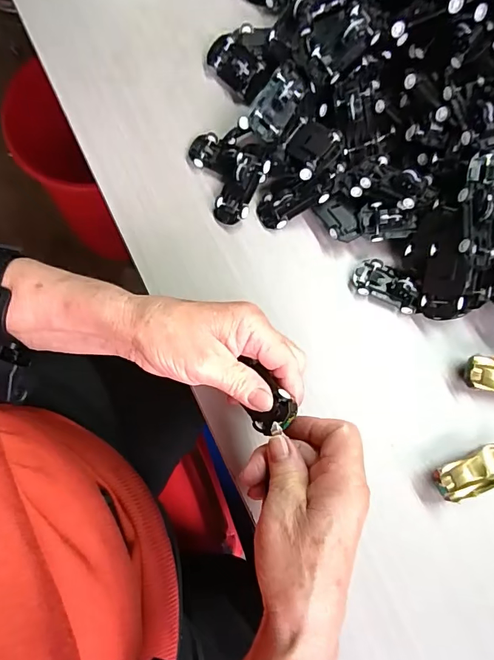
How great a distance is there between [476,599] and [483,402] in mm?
151

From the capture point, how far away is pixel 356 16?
0.410 m

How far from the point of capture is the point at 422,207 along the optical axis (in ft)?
1.237

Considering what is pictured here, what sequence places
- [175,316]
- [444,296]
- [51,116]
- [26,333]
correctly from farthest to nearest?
[51,116] → [444,296] → [26,333] → [175,316]

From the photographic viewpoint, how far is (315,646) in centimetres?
18.4

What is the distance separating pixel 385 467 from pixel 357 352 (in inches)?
3.85

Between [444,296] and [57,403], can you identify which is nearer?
[444,296]

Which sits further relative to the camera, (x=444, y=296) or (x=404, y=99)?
(x=404, y=99)

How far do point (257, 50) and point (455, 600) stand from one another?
1.649 ft

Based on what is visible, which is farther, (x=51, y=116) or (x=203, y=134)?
(x=51, y=116)

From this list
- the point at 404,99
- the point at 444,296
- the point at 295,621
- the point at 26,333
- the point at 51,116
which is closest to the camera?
the point at 295,621

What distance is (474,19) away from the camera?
375 mm

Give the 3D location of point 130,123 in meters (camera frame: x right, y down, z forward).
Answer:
(-0.115, -0.182, 0.435)

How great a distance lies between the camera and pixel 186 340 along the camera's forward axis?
0.259m

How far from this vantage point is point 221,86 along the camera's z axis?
0.449 meters

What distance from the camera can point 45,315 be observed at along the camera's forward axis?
0.922 feet

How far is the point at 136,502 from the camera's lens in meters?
0.347

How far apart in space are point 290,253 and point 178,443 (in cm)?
25.0

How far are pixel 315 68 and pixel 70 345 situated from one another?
31.3 centimetres

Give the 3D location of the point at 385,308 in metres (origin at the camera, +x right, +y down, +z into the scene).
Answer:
(0.112, -0.009, 0.380)

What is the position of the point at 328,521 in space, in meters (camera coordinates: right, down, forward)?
(0.041, 0.102, 0.207)

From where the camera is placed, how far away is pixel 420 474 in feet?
1.075

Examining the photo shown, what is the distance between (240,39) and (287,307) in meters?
0.257
